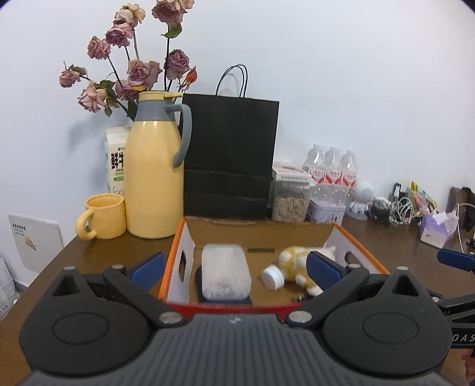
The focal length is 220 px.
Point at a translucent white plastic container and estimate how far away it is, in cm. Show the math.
Pixel: (225, 270)
Edge pixels: (202, 272), (249, 272)
Size in pixels = 249 − 202 = 47 px
Actual size ≈ 6.3 cm
Distance from the camera = focal length × actual size ÷ size in pixels = 220 × 6.3 ÷ 47 = 29.5 cm
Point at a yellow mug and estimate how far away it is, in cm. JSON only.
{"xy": [104, 213], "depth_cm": 41.0}
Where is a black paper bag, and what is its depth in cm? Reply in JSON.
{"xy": [228, 161], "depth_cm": 57.1}
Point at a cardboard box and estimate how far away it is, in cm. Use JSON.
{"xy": [263, 240], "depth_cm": 45.1}
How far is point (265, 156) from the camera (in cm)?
56.5
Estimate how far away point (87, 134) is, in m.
0.615
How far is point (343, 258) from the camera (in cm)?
39.8
